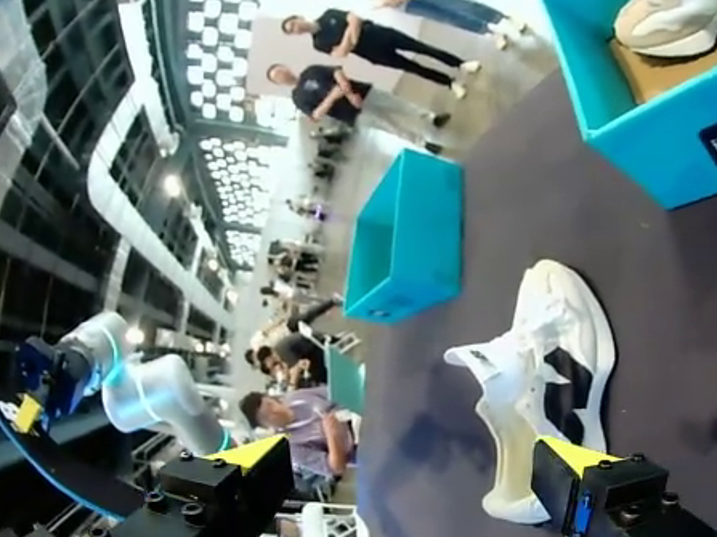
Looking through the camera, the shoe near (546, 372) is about 26.6 cm away.
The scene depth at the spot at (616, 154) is 19.3 cm.
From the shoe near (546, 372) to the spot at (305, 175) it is 724.5 cm.
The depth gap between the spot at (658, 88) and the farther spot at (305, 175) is 683.7 cm.
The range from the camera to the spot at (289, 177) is 701.3 cm.
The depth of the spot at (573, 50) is 24.2 cm.
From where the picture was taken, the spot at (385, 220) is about 98.2 cm away.
